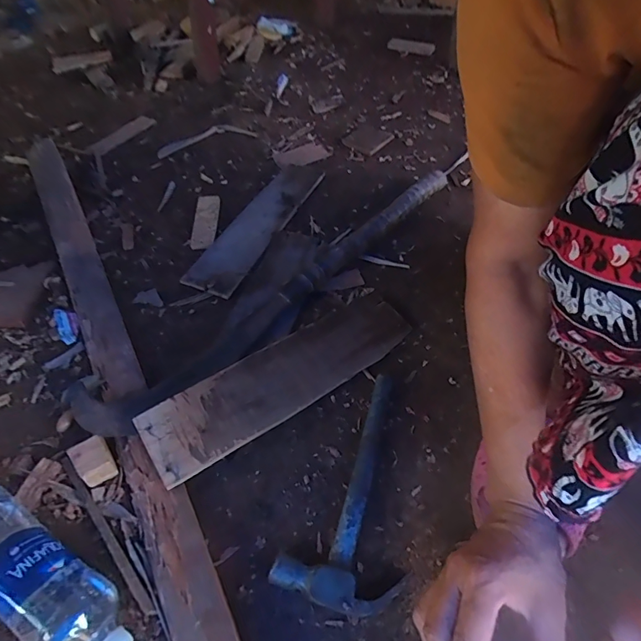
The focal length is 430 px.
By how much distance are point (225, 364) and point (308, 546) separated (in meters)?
0.21

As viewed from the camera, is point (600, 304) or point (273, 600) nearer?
point (600, 304)

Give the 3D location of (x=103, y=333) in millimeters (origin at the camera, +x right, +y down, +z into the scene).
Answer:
(-276, 17, 543)

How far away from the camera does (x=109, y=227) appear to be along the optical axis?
2.336 feet

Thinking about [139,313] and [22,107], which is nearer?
[139,313]

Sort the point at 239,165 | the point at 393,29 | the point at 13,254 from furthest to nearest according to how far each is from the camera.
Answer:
1. the point at 393,29
2. the point at 239,165
3. the point at 13,254

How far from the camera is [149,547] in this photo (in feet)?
1.32

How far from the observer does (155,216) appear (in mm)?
709

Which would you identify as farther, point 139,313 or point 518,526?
point 139,313

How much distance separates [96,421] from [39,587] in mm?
158

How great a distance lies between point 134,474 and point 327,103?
2.819 ft

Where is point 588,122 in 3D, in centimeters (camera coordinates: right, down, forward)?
(14.6, -10.8, 23.3)

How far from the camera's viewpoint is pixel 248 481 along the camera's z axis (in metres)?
0.45

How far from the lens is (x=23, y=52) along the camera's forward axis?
4.431 ft

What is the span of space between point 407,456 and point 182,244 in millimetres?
469

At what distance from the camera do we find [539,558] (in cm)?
29.6

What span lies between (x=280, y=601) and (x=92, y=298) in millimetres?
448

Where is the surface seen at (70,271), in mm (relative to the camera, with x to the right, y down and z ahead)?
(-361, -71, 617)

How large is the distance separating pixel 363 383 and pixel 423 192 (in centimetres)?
36.3

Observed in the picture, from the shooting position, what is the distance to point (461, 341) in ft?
1.82

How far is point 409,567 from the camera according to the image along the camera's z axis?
39.9cm

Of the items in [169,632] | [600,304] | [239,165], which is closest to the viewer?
[600,304]

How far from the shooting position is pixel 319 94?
0.98m
